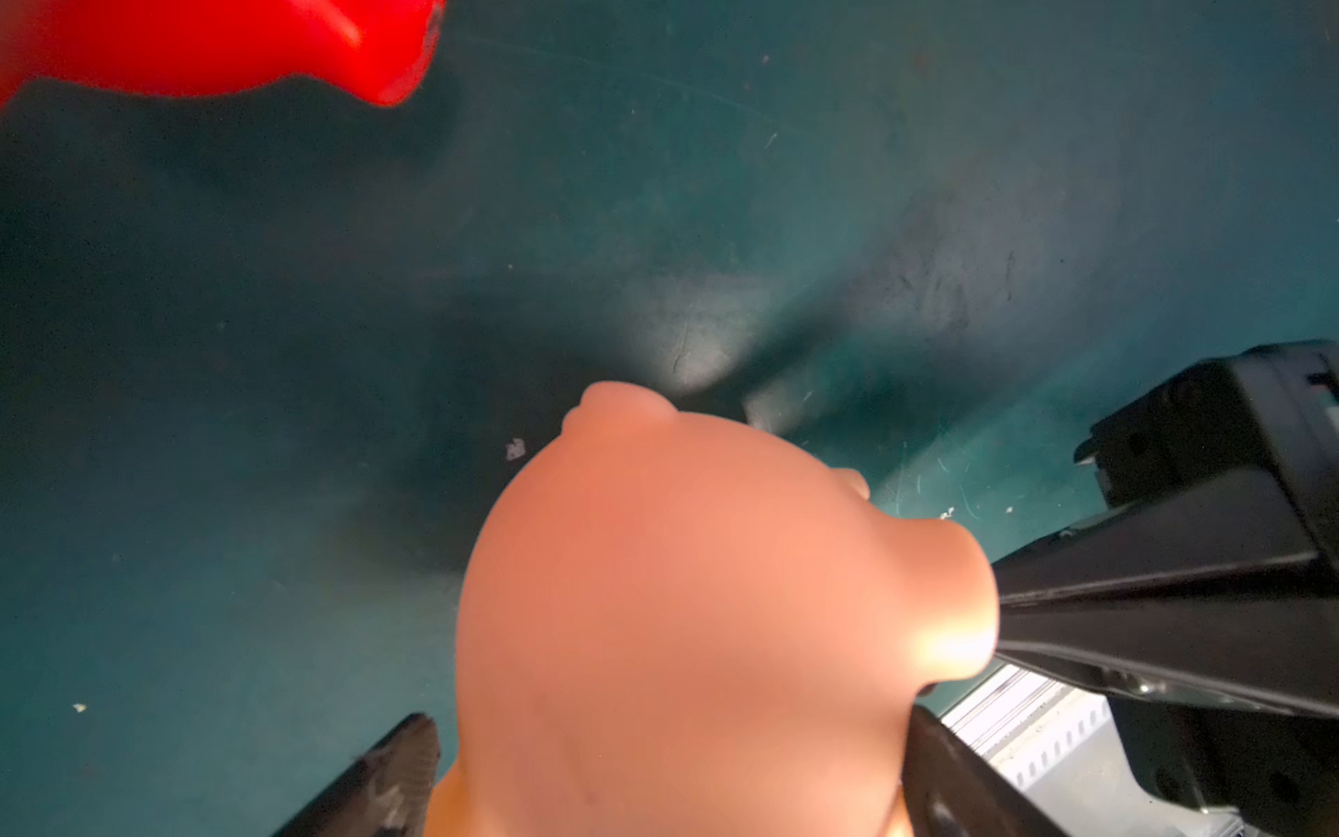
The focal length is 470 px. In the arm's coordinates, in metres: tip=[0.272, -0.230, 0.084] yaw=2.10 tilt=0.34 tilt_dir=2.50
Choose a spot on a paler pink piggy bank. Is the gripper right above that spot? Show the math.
Paler pink piggy bank: at (708, 629)
Where the gripper would land: (664, 697)
Error right in the image ≈ 0.007 m
Error up in the image ≈ 0.019 m
Image right, in the arm's axes = (cos(yaw), sin(yaw)) = (cos(2.10), sin(2.10)) = (-0.505, 0.863)
Image up, in the arm's axes = (-sin(yaw), cos(yaw)) = (-0.863, -0.505)
Move = error right * image right + error up * image up = 0.007 * (-0.505, 0.863) + 0.019 * (-0.863, -0.505) = (-0.020, -0.004) m
Target = tip + move = (0.272, -0.230) + (-0.020, -0.004) = (0.252, -0.234) m
Length of the move = sqrt((-0.020)^2 + (-0.004)^2) = 0.02040 m
Lined up (within 0.02 m)? 0.02040 >= 0.02, so no
